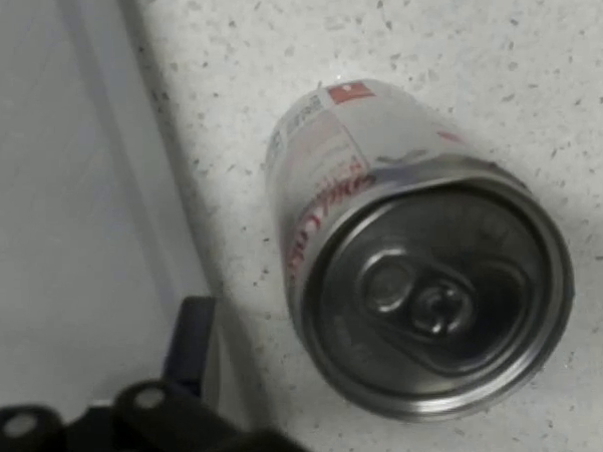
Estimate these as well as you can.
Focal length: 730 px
Question: Depth of pixel [317, 201] from the viewer?
(1) 7.2 cm
(2) 30.2 cm
(3) 14.8 cm
(4) 61.6 cm
Answer: (3)

Question: Depth comparison between pixel [515, 205] and pixel [371, 23]: which is farther?
(1) pixel [515, 205]
(2) pixel [371, 23]
Answer: (2)

Question: Is pixel [26, 231] less than 50 cm away from where the picture was taken?
(1) No
(2) Yes
Answer: (2)

Question: Taking 10 cm as the threshold, is pixel [103, 240] beyond it from the camera?
(1) No
(2) Yes
Answer: (2)

Question: Checking: how far is pixel [515, 357] from my camera right now?
(1) 14.8 cm
(2) 25.8 cm
Answer: (1)

Question: How far is it from pixel [26, 231] over to pixel [59, 252]?
Answer: 1.2 cm

Question: Find the distance between pixel [59, 252] and the camera.
(1) 13.7 cm
(2) 23.9 cm
(3) 41.5 cm
(4) 72.3 cm
Answer: (2)

